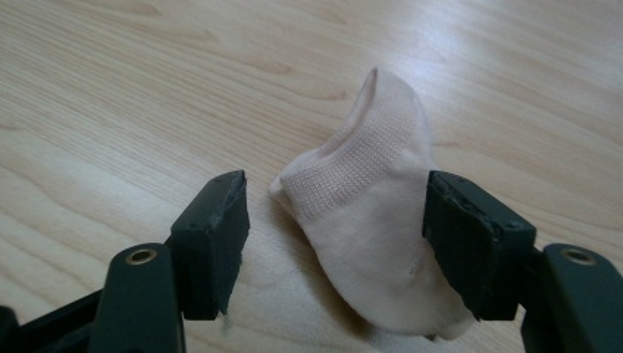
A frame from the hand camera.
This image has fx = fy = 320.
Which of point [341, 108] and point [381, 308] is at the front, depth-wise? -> point [381, 308]
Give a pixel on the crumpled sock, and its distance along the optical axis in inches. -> [368, 221], 4.4 in
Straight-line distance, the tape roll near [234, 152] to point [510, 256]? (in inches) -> can't see any tape roll
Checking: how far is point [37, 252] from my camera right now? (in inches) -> 4.5
